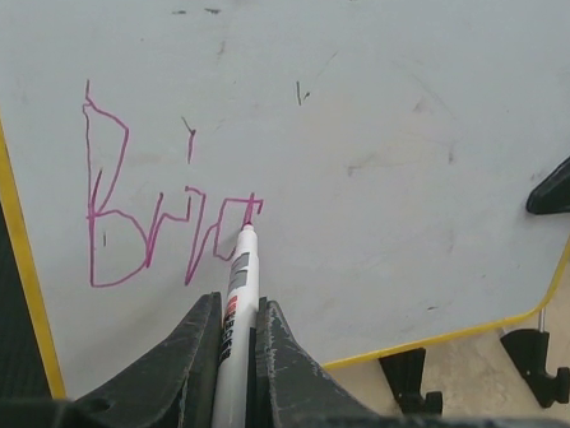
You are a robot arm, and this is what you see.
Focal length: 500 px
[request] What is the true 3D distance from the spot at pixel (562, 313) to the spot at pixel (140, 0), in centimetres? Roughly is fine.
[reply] roughly 56 centimetres
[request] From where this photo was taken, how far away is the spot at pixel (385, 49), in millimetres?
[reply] 199 millimetres from the camera.
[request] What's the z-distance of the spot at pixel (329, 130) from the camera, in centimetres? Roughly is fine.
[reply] Roughly 21 centimetres from the viewpoint.
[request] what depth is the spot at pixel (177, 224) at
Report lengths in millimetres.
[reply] Roughly 197 millimetres.
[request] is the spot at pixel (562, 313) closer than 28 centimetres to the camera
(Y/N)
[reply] N
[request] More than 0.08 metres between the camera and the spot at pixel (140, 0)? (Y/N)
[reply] Y
